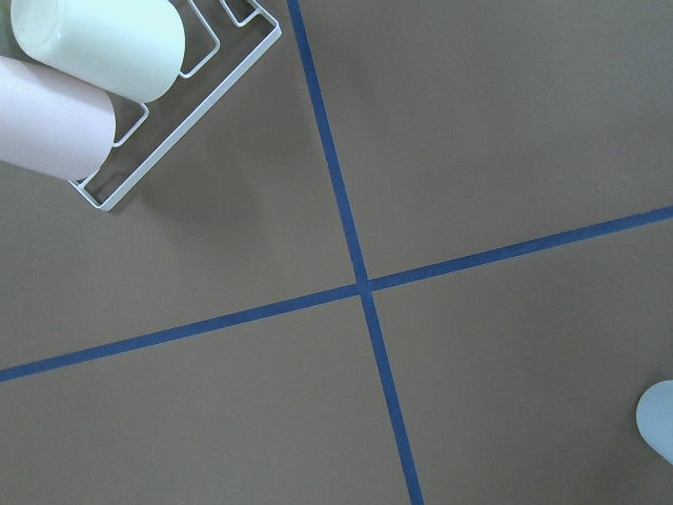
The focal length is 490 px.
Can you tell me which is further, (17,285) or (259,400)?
(17,285)

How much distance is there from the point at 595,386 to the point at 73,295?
1.456ft

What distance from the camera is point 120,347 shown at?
0.421m

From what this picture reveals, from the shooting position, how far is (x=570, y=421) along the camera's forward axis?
15.20 inches

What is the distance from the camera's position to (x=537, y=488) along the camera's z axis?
0.384 metres

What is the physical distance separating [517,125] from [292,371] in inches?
11.00

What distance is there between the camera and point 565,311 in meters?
0.394

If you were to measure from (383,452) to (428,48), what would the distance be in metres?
0.342

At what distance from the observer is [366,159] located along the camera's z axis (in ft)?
1.373

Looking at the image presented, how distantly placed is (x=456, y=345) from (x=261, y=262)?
0.177 m

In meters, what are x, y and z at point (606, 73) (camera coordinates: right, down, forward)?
(0.226, -0.153, 0.409)

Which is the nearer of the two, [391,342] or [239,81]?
[391,342]

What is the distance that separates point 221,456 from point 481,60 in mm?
399

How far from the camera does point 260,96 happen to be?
43.1cm

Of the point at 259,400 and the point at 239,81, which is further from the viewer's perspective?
the point at 239,81

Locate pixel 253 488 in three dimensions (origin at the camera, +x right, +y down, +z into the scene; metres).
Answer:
(-0.068, 0.191, 0.401)

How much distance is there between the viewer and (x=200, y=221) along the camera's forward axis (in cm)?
42.5

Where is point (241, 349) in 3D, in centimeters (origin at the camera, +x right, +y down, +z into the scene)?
(-8.1, 8.0, 41.2)

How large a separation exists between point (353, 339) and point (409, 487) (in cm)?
12.5

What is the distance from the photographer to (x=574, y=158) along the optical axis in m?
0.404

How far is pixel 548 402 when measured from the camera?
1.275 ft
